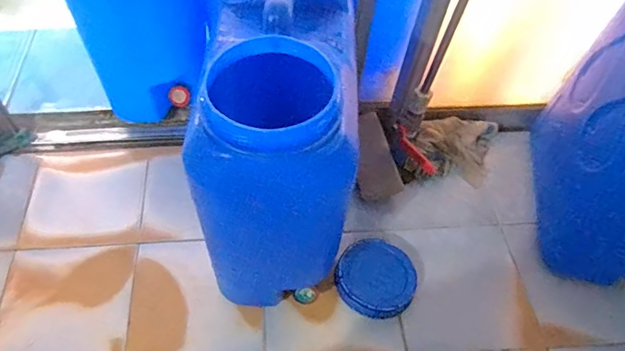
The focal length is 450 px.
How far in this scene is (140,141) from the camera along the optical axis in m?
0.857

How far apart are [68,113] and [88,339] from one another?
45.3 cm

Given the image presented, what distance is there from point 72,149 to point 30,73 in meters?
0.239

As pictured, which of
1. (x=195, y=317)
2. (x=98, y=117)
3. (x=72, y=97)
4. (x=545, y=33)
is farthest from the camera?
(x=72, y=97)

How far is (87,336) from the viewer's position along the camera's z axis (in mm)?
629

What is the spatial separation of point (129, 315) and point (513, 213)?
25.49 inches

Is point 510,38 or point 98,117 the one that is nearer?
point 510,38

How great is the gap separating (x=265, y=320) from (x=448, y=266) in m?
0.302

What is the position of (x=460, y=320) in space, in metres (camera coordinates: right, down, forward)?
(0.216, 0.216, 0.693)

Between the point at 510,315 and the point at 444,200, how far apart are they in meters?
0.207

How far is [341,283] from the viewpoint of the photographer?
0.682 meters

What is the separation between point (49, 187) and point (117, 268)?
0.695 ft

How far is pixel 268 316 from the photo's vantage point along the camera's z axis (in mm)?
663

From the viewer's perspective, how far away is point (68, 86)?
3.203 ft

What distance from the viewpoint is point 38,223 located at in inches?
28.28

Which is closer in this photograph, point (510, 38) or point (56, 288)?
point (56, 288)

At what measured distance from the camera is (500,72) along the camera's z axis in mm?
809

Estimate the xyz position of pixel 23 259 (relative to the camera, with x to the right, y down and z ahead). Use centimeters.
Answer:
(-46.4, 13.4, 68.1)

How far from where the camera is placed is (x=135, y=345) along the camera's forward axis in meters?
0.625

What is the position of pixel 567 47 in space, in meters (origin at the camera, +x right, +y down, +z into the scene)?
(0.411, -0.208, 0.786)

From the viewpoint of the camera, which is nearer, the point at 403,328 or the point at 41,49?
the point at 403,328

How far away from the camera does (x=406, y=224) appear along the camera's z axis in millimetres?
771

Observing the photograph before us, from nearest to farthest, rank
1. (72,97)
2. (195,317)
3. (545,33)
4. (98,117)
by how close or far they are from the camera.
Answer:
(195,317), (545,33), (98,117), (72,97)
